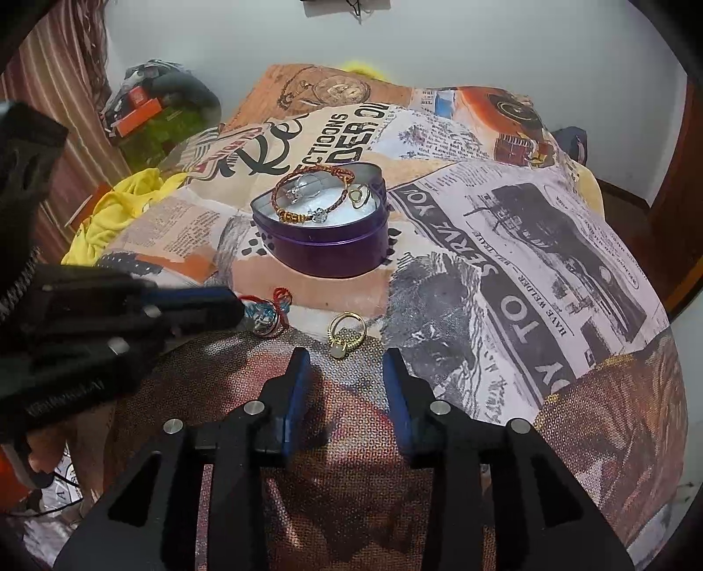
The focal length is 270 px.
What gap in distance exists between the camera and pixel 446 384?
0.367ft

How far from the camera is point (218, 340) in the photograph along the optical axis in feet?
0.467

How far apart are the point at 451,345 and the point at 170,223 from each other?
0.234m

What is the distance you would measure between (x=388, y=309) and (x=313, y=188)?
117 mm

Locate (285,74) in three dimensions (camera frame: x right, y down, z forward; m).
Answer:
(-0.146, -0.551, 0.519)

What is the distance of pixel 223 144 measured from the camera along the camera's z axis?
0.464 metres

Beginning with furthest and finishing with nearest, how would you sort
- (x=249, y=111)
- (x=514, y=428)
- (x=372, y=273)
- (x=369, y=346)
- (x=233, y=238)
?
1. (x=249, y=111)
2. (x=233, y=238)
3. (x=372, y=273)
4. (x=369, y=346)
5. (x=514, y=428)

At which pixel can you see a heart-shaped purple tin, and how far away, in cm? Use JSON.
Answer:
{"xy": [324, 246], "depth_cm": 14.6}

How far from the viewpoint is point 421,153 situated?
268 mm

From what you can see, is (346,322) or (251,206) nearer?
(346,322)

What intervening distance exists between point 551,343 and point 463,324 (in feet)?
0.166

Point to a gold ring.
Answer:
(347, 331)

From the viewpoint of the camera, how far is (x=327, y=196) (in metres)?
0.194

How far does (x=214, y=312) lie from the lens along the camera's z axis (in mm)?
116

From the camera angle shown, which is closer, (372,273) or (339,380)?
(339,380)

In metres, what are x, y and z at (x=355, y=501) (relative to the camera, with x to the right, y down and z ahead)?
(0.005, 0.086, 0.086)

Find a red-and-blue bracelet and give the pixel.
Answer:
[267, 313]

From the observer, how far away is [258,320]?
5.85 inches

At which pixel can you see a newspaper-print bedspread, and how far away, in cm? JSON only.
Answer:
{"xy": [527, 272], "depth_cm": 13.8}

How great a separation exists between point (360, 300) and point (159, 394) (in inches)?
4.86

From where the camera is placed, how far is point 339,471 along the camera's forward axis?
0.309 ft
